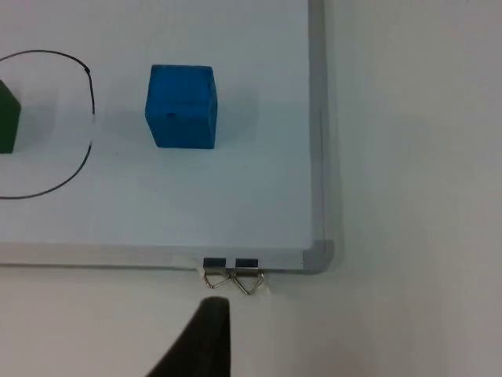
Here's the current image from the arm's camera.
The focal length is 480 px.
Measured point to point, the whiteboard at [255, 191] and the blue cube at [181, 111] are 0.087 m apart.
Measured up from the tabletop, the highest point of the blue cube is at 0.057 m.
